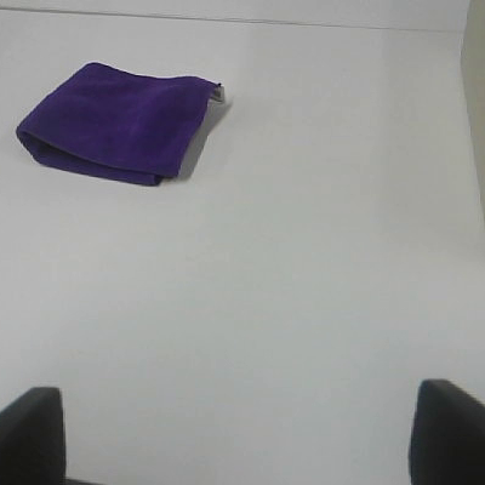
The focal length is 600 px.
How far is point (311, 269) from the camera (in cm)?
52.0
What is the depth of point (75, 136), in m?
0.608
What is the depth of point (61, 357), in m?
0.487
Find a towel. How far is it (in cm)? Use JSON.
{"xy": [115, 121], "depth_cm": 61.9}
